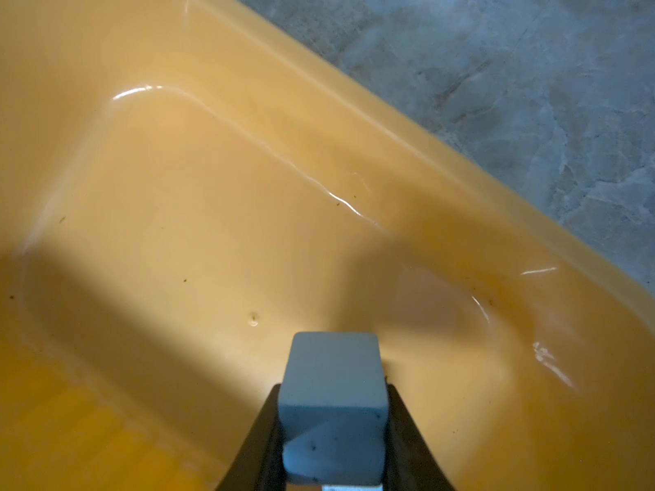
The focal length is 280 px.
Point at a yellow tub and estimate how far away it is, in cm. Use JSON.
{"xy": [185, 200], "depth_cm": 12.8}
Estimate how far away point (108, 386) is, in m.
0.131
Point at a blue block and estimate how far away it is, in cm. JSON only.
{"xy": [332, 391], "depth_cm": 7.4}
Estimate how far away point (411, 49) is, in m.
0.128
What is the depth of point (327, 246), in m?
0.125
